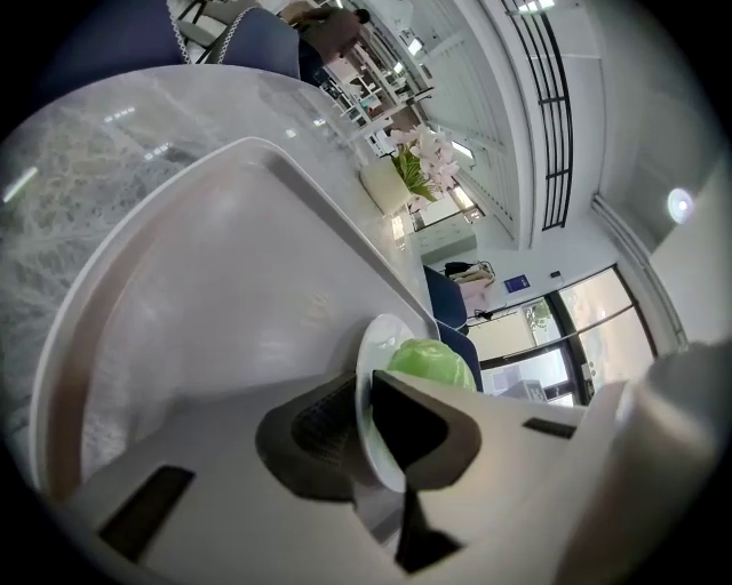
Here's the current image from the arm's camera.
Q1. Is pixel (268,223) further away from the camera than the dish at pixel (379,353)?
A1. nope

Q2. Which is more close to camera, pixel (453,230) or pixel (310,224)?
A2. pixel (310,224)

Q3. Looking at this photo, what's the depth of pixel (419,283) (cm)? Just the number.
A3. 45

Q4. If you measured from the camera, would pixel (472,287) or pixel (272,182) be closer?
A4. pixel (272,182)

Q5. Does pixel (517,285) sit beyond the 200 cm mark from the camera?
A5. yep

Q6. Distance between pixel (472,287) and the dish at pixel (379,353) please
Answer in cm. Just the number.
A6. 303

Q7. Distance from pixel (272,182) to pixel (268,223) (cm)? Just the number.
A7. 4

